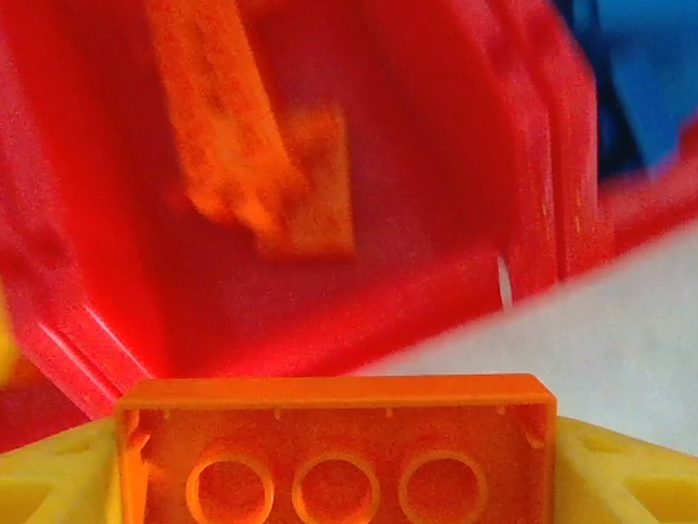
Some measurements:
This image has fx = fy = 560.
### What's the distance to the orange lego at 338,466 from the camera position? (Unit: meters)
0.084 meters

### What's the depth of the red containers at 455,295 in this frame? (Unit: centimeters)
15.6 centimeters

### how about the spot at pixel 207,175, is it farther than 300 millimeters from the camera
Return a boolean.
False

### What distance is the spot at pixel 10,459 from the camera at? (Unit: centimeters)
7.5 centimeters

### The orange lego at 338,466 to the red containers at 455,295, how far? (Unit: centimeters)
8.1 centimeters

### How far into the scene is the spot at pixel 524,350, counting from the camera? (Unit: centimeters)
19.5 centimeters

